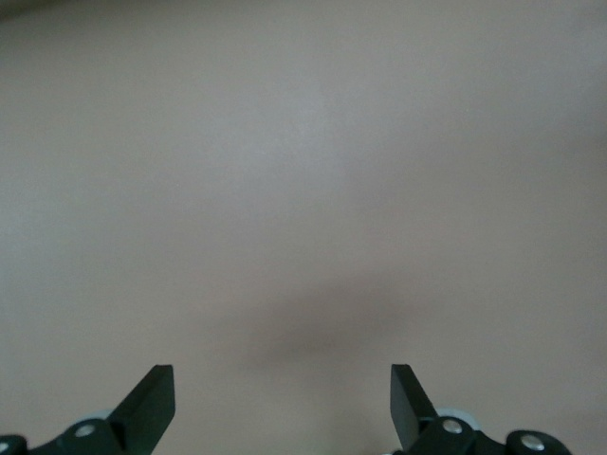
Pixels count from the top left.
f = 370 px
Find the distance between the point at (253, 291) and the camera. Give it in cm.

62.6 centimeters

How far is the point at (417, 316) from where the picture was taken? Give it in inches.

24.7 inches

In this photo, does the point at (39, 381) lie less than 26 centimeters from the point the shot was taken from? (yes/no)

no

